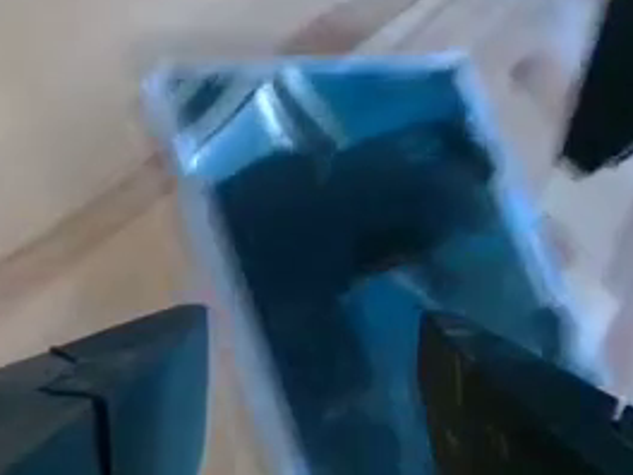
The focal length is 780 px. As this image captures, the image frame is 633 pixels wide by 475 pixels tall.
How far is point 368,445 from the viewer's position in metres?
0.202

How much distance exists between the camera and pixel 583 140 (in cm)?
22.3

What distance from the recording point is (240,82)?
8.83 inches

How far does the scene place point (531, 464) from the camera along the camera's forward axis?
0.250 feet

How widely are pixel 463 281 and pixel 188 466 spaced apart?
0.169 meters

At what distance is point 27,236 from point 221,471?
6.8 cm

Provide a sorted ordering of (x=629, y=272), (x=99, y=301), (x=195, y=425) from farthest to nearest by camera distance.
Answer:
(x=629, y=272)
(x=99, y=301)
(x=195, y=425)

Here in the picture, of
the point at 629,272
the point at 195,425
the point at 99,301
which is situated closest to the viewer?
the point at 195,425

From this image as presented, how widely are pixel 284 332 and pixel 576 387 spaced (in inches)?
4.82

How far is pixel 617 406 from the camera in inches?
3.09

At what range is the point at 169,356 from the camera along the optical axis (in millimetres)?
86

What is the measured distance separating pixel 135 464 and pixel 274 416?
0.123 metres

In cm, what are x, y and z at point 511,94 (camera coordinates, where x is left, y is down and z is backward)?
(-7.5, -5.6, -30.9)

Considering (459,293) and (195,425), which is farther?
(459,293)

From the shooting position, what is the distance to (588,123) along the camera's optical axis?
0.220 meters

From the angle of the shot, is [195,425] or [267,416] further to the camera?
[267,416]

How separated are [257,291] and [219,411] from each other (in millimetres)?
33

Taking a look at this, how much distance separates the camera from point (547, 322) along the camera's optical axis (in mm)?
267

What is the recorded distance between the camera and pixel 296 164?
22.5cm

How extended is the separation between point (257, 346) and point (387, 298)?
49 millimetres

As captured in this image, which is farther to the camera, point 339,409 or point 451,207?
point 451,207

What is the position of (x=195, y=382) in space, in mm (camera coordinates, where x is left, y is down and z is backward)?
(15, 17, -92)

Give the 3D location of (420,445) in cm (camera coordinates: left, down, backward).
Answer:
(-2.7, 5.5, -21.2)
